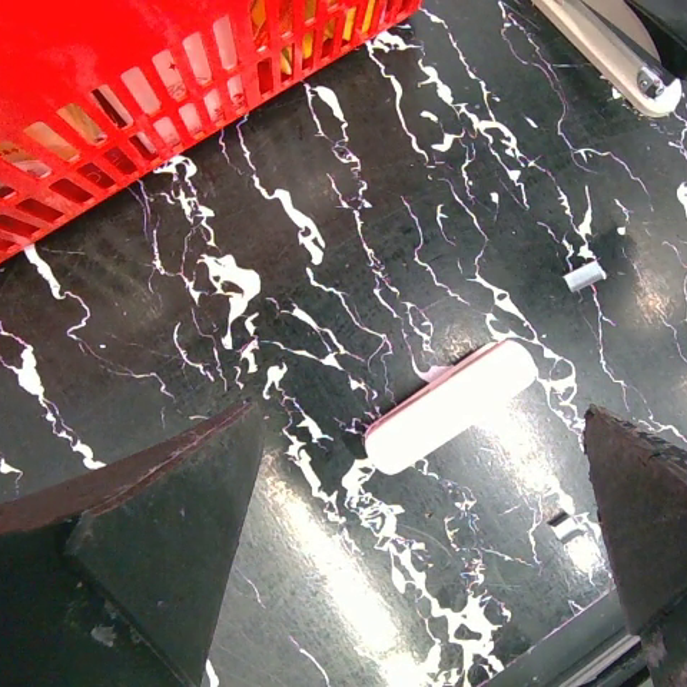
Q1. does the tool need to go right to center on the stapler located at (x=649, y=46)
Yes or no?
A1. yes

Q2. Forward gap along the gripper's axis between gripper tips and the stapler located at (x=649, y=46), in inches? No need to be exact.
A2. 11 inches.

